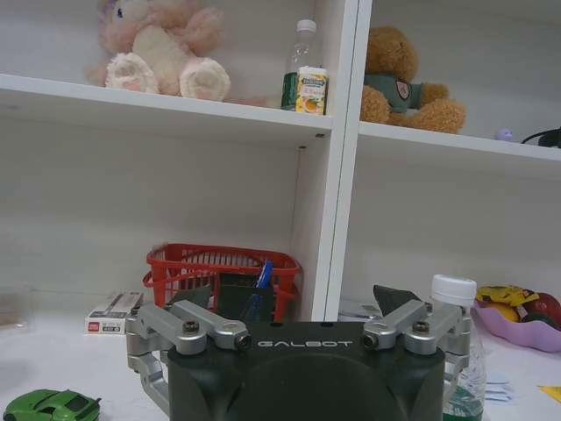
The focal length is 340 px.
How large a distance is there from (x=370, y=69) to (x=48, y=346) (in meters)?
0.67

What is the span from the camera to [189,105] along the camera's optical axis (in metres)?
0.45

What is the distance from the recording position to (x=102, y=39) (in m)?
0.61

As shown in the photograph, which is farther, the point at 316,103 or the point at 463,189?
the point at 463,189

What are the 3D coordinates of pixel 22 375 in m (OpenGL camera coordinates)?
(-0.285, -0.182, -0.382)

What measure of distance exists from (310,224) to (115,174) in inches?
15.57

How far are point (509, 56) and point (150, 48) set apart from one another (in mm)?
747

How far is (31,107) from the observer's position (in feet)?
1.68

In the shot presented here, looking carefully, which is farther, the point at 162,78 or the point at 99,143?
the point at 99,143

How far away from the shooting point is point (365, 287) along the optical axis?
740 mm

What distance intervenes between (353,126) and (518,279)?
1.995 feet

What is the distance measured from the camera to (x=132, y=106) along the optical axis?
44.8 centimetres

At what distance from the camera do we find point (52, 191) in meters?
0.65

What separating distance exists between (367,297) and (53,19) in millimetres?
827

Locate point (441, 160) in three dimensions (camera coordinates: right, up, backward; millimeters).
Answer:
(305, 97, -632)

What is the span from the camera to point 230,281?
0.50 meters

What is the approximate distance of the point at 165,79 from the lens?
537 millimetres

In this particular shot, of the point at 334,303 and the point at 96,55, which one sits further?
the point at 96,55

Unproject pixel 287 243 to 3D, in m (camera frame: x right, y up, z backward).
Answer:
(0.024, -0.062, -0.709)

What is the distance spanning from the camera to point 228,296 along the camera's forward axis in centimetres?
43.8

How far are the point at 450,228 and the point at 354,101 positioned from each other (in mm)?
435
